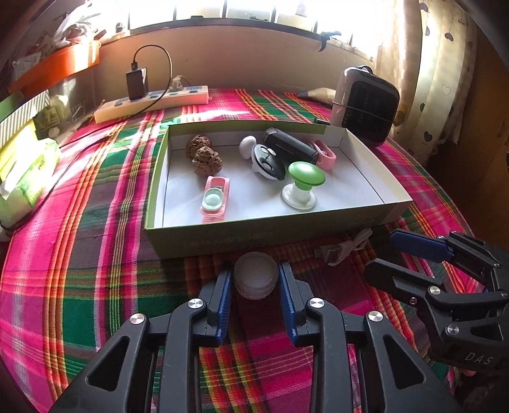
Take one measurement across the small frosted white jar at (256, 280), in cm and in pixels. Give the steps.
Real size ≈ 3.0 cm
Edges: (256, 251), (256, 300)
Size in the image = 300 − 251 = 49 px
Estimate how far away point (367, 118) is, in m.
0.26
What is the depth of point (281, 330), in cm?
10.7
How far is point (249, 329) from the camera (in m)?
0.11
